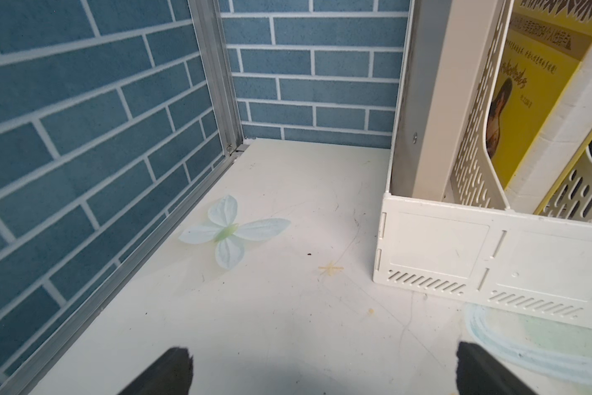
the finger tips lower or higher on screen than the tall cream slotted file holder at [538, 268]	Lower
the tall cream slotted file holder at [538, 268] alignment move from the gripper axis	Right: 154 mm, then down: 51 mm
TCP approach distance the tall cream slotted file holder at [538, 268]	92 mm
